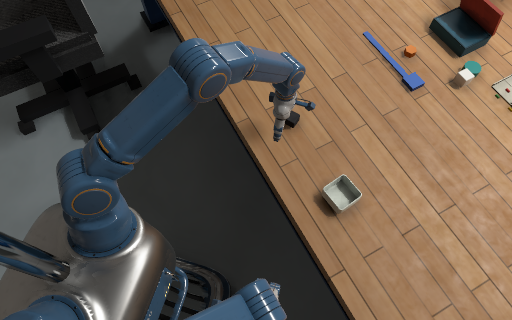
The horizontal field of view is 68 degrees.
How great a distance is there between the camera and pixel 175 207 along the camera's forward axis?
2030mm

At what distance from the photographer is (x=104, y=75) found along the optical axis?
7.571ft

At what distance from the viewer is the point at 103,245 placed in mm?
851

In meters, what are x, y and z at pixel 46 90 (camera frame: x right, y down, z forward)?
(-1.244, -0.413, 2.264)

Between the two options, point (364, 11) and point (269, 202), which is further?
point (269, 202)

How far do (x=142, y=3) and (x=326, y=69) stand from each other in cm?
163.7

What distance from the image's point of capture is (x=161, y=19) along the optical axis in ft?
8.499

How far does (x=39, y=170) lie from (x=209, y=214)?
1005mm

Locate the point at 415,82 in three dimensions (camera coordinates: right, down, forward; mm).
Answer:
(581, -282, 1388)

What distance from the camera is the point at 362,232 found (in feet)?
3.811

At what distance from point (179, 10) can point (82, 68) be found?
3.445 ft

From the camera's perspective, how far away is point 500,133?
130.9cm

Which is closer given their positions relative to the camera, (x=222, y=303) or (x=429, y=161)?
(x=222, y=303)

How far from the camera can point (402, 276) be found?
1102 mm

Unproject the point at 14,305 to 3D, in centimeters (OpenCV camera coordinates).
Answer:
(-53.3, 32.1, 84.1)

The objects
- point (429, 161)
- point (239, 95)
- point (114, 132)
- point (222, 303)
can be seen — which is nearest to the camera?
point (222, 303)

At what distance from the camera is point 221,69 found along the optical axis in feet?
2.342

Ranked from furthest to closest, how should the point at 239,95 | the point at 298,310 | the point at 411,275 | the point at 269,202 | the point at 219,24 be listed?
the point at 269,202, the point at 298,310, the point at 219,24, the point at 239,95, the point at 411,275

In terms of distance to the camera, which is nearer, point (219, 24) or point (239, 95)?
point (239, 95)

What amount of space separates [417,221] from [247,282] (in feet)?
3.139

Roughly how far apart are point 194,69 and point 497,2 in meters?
1.511

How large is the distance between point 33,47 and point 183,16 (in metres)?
0.643

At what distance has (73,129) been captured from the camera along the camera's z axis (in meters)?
2.257
